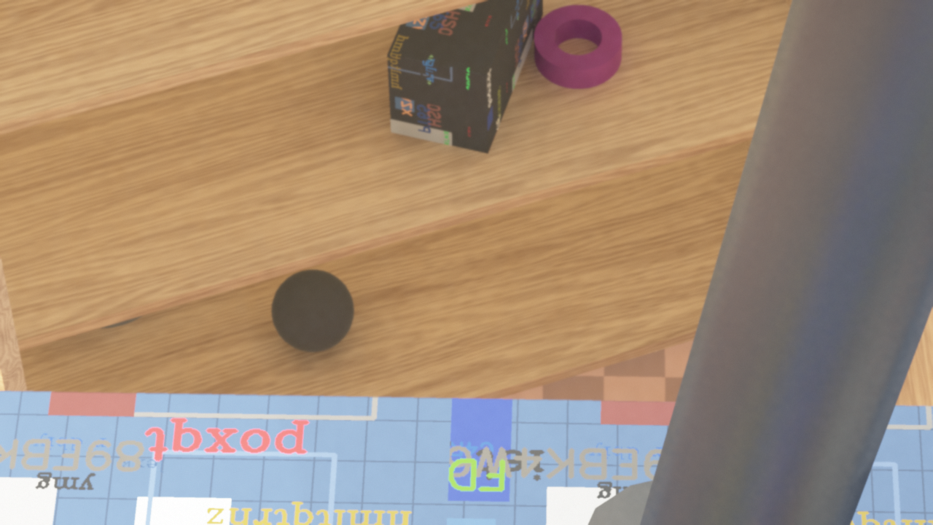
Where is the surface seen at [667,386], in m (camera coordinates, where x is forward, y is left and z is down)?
(2.392, -0.140, 0.087)

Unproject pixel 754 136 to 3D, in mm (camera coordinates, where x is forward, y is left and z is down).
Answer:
(920, -77, -34)

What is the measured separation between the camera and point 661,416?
135.9cm

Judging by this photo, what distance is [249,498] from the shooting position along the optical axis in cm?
133.8

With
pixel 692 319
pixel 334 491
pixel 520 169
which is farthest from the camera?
pixel 692 319

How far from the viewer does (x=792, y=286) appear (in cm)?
92.5

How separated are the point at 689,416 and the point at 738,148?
4.998 feet

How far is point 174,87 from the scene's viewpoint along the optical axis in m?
2.29

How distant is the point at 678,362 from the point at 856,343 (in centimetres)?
146.9

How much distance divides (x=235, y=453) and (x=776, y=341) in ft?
1.47

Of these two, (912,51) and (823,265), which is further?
(823,265)

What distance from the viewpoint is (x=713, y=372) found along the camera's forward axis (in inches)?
38.46

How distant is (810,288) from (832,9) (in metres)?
0.10

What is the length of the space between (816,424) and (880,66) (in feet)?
0.49

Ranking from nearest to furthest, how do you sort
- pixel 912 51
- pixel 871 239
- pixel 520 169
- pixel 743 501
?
pixel 912 51
pixel 871 239
pixel 743 501
pixel 520 169

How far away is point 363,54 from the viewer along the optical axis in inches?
90.59

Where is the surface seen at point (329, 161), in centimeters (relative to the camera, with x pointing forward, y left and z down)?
(224.3, 9.0, -6.6)

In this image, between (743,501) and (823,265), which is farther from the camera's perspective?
(743,501)

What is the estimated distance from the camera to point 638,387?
2.39m

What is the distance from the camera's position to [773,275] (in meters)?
0.93

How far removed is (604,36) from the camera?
2.28 metres

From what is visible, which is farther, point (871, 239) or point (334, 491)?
point (334, 491)

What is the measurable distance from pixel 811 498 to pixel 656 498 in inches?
2.52
